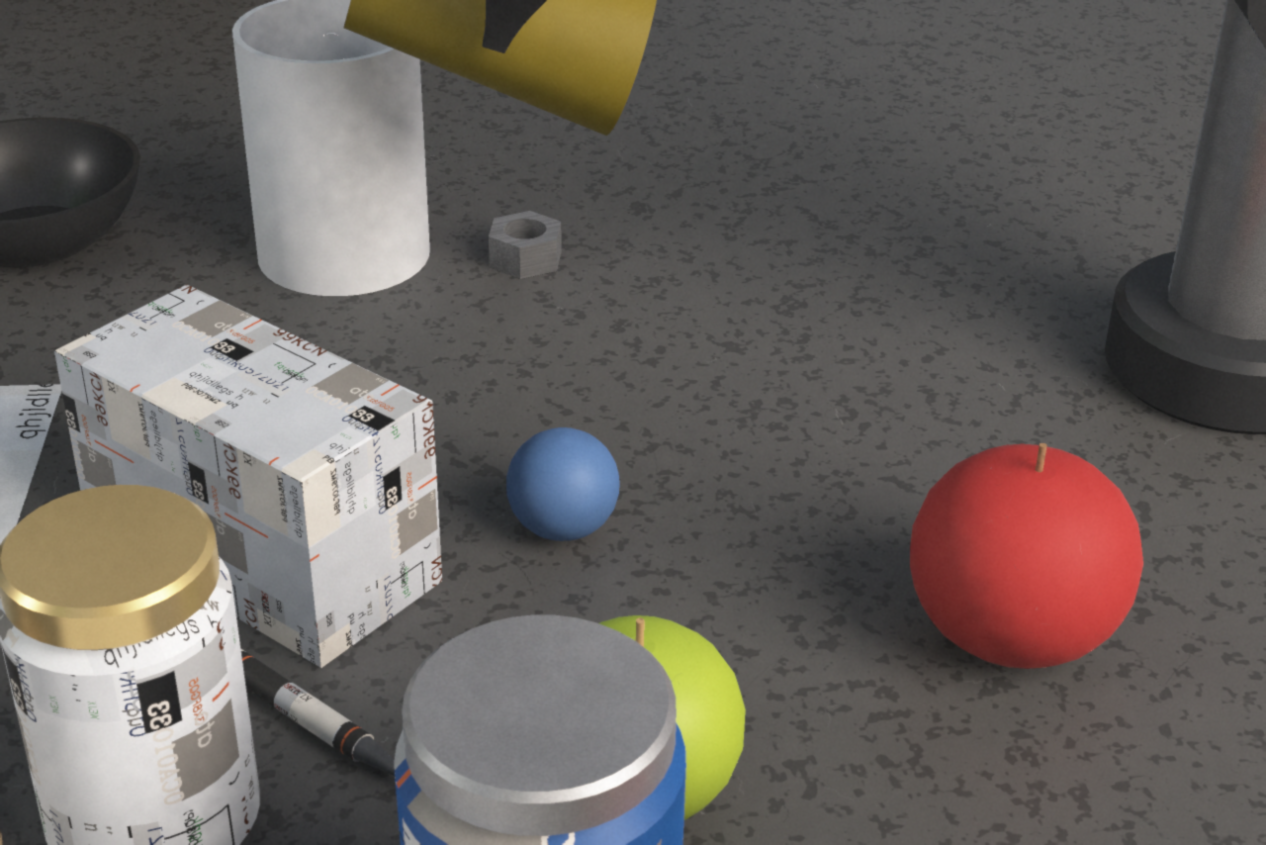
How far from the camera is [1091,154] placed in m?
0.996

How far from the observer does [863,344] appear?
0.832 meters

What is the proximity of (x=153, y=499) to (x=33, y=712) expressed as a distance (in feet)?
0.225

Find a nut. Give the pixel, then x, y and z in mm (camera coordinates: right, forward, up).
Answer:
(524, 244), at (-50, 869, 83)

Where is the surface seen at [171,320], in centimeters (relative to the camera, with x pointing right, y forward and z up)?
(-16.9, 68.5, 3.8)

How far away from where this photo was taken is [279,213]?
33.23 inches

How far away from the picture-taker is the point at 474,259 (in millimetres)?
891

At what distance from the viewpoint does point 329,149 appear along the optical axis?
820 millimetres

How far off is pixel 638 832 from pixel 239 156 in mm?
604

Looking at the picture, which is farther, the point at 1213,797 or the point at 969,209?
the point at 969,209

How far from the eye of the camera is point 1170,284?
2.629ft

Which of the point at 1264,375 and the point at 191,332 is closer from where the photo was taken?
the point at 191,332

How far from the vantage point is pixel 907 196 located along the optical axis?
95.2cm

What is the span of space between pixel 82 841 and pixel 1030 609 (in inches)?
12.02

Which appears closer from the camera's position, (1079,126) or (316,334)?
(316,334)

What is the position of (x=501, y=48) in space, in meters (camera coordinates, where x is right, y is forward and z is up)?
(-0.049, 0.695, 0.139)

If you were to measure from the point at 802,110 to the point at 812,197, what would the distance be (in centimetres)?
10.5

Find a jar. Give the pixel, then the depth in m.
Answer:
(540, 740), 0.464 m

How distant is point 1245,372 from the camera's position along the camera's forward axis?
0.758m
